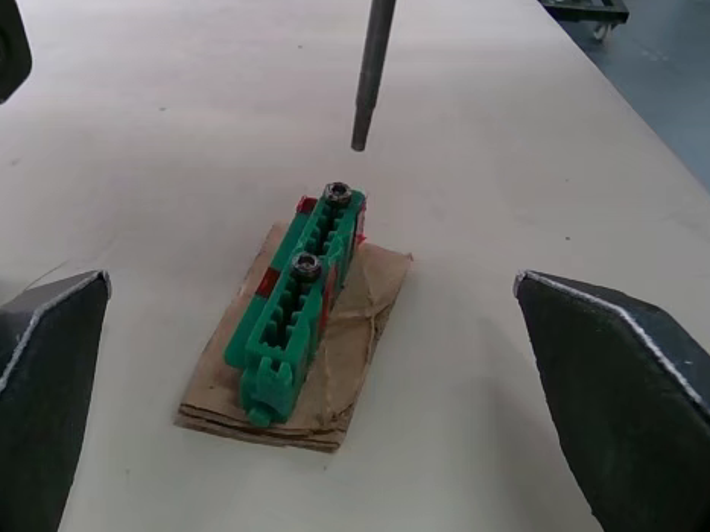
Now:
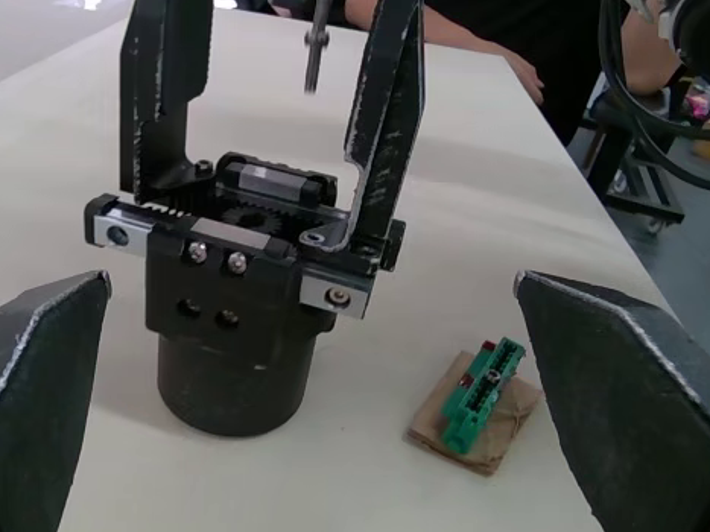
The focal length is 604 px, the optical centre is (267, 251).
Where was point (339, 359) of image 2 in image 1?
hidden
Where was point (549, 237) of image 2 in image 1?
[443, 28]
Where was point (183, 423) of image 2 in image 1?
out of view
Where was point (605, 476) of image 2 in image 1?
on the gripper
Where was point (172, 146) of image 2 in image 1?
out of view
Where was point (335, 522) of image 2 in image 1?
out of view
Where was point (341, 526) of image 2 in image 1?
out of view
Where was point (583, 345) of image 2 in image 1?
on the gripper
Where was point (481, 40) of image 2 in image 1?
out of view
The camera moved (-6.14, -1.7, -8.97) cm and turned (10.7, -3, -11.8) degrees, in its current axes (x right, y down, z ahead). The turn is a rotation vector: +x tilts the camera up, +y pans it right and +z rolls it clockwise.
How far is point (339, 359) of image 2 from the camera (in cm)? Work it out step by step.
Match in image 1: hidden, so can't triangulate
Estimated depth: about 21.0 cm
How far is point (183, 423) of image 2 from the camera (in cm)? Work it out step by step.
Match in image 1: out of view, so can't triangulate
Estimated depth: about 17.7 cm
